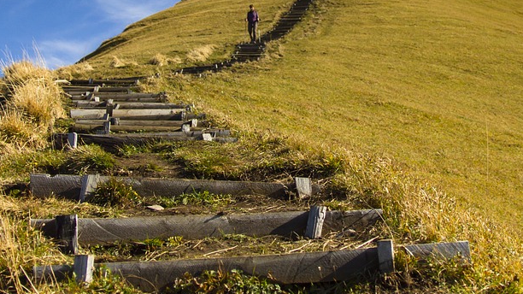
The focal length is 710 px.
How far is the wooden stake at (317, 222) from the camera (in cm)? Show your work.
Edge pixels: (319, 205), (312, 239)
Real span ≈ 28.5 cm
Apparent span = √((319 − 312)² + (239 − 205)²) = 35 px
Distance = focal length × real span / apparent span = 710 × 28.5 / 35 = 578.1 cm
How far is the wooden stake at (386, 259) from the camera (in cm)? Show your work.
Edge pixels: (384, 239), (387, 273)
Real span ≈ 25.0 cm
Apparent span = √((387 − 384)² + (273 − 239)²) = 34 px
Distance = focal length × real span / apparent span = 710 × 25.0 / 34 = 522.1 cm
